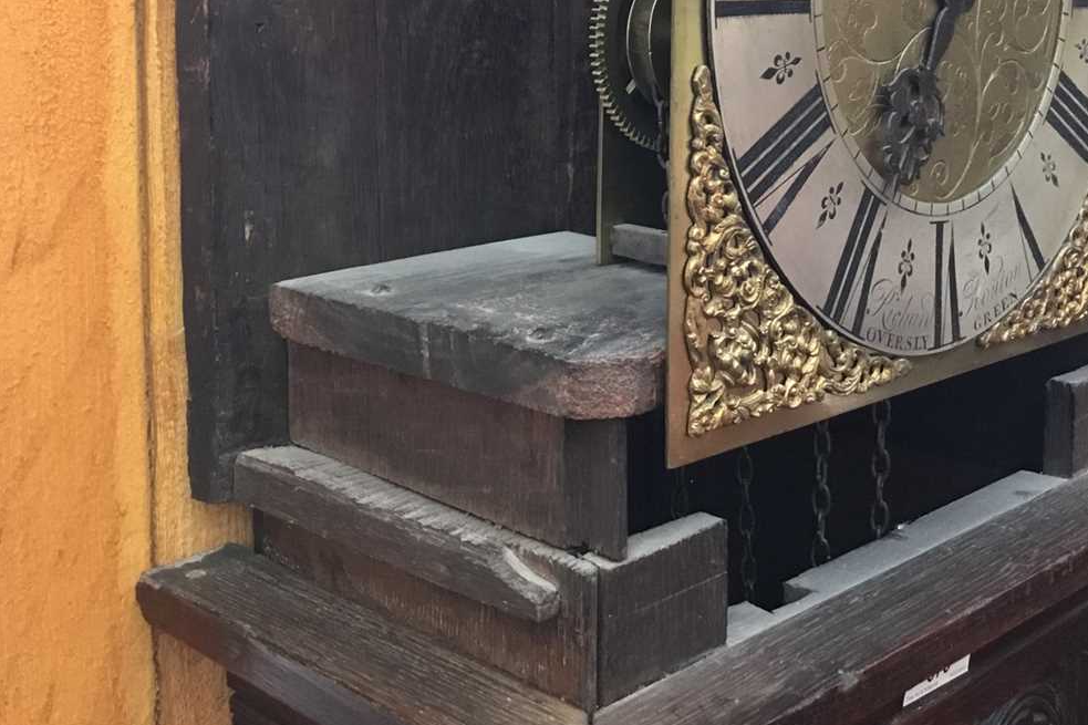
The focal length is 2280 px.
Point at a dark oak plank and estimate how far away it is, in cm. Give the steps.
Location: (497, 323)
Opposite edges: (271, 300), (663, 340)
Apparent span = √((663 − 271)² + (340 − 300)²) = 394 px
True span ≈ 11.0 cm
Depth = focal length × true span / apparent span = 2280 × 11.0 / 394 = 63.7 cm
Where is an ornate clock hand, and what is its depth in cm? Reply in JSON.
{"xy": [922, 81], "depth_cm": 65.0}
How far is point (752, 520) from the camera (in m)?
0.813
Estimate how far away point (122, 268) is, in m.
0.663
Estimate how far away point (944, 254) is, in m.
0.672
